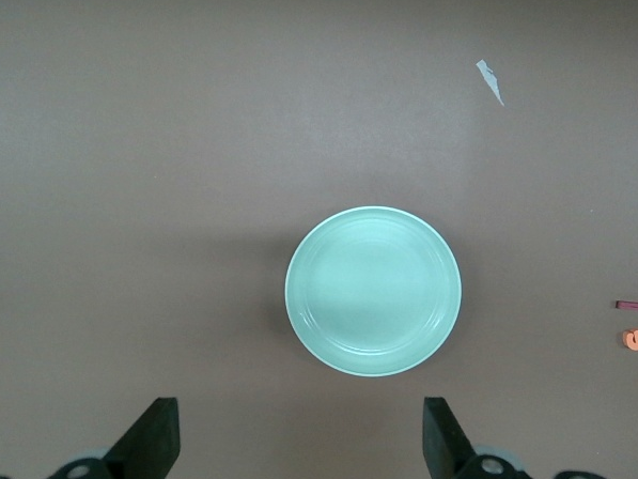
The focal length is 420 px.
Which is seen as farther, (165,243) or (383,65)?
(165,243)

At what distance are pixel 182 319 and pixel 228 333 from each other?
58 mm

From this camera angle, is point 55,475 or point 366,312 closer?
point 55,475

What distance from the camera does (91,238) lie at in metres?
0.492

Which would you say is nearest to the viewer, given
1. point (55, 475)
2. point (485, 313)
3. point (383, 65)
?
point (55, 475)

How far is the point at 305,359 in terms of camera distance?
19.66 inches

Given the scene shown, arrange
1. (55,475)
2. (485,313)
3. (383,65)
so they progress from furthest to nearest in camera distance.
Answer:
1. (485,313)
2. (383,65)
3. (55,475)

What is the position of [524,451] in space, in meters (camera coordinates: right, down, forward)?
(0.257, 0.266, 0.502)

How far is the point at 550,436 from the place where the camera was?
49.8 cm

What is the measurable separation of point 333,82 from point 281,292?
24.4 cm

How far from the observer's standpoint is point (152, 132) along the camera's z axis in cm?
47.2

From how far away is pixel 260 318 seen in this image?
495 millimetres

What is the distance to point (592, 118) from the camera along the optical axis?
0.448 m

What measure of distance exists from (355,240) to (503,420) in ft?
0.958

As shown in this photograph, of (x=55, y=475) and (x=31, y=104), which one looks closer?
(x=55, y=475)

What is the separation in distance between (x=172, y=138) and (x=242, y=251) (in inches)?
5.89

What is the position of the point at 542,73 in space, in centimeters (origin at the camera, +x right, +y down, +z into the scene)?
(24.3, -18.1, 44.5)

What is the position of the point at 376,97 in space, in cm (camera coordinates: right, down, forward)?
(6.4, -15.6, 45.7)

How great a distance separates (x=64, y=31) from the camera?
18.20 inches

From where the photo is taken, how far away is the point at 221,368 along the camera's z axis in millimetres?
505

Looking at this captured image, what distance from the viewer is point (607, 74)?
0.442 m

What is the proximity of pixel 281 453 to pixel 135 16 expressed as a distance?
1.769ft

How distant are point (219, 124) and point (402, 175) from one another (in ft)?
0.698
